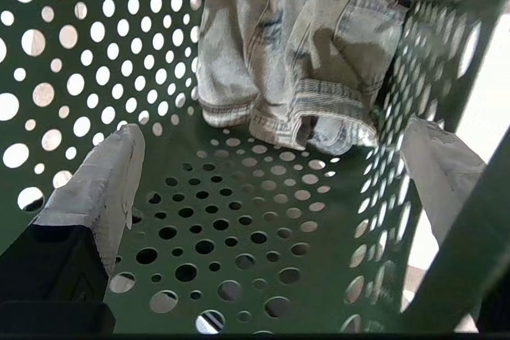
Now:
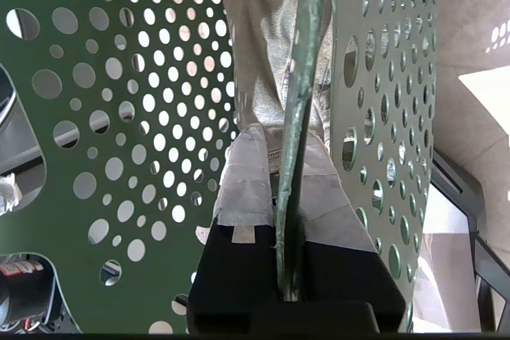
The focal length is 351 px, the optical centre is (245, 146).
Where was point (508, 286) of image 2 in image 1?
out of view
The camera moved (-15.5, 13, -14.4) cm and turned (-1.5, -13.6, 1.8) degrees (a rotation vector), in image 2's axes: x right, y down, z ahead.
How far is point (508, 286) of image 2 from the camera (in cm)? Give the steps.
Same point in image 1: out of view, so can't triangulate
Depth ≈ 44.9 cm
